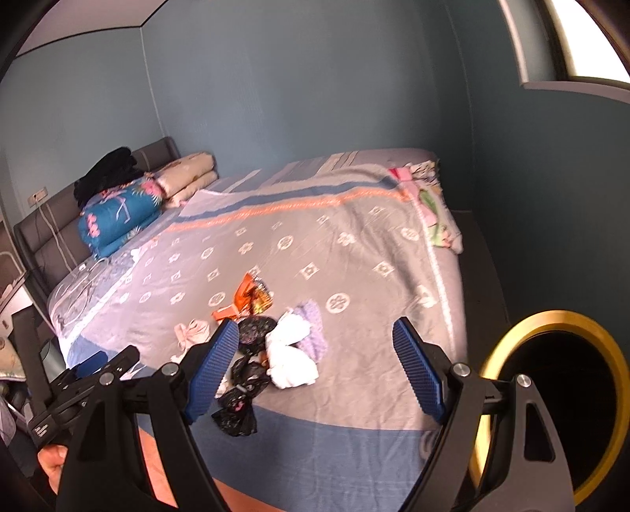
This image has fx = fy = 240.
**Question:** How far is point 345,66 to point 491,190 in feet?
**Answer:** 3.8 ft

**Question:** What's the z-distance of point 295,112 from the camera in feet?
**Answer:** 5.0 ft

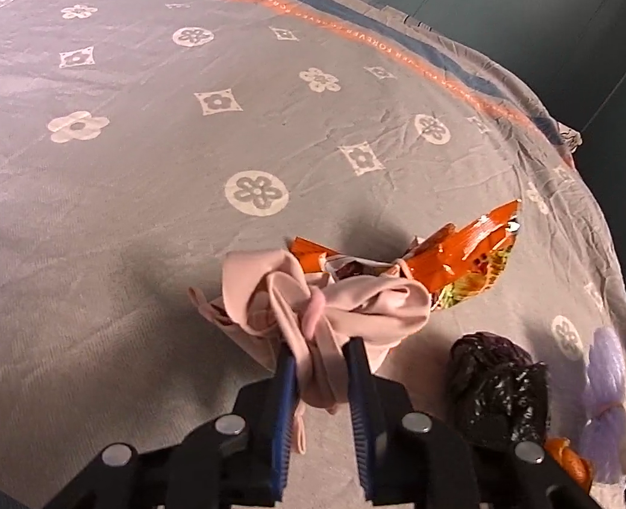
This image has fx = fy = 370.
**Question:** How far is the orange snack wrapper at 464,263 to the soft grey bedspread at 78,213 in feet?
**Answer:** 0.7 ft

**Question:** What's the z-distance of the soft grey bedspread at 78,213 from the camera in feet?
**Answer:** 0.6 ft

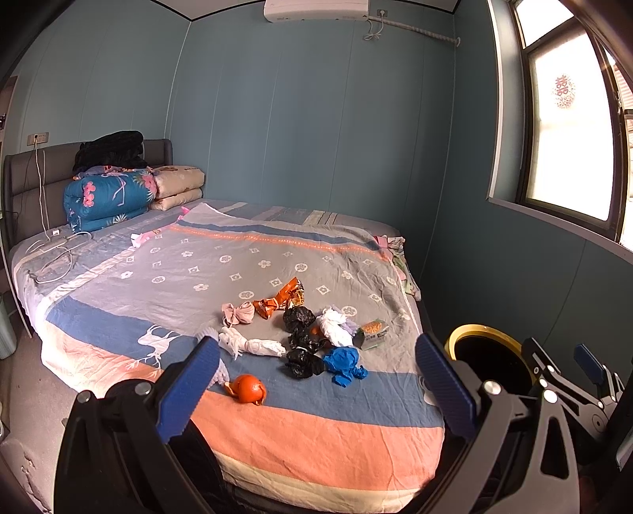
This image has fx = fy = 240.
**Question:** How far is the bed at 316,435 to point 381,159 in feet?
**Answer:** 6.0 ft

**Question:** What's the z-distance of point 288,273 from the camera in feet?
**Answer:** 2.6 ft

